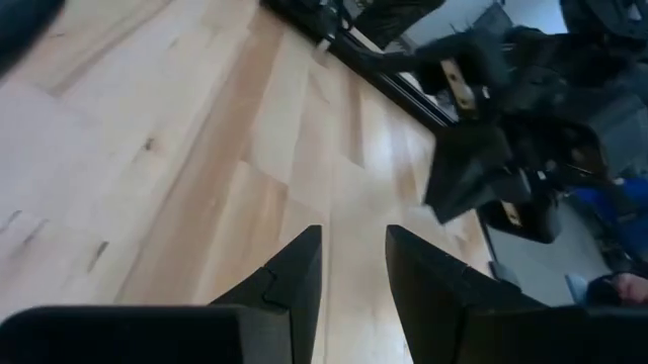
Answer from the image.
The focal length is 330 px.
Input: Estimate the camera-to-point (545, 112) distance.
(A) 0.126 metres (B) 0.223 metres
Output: B
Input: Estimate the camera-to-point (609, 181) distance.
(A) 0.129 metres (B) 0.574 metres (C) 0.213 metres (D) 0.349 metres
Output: C
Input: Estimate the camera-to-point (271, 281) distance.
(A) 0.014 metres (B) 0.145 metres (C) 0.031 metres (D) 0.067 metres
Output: D
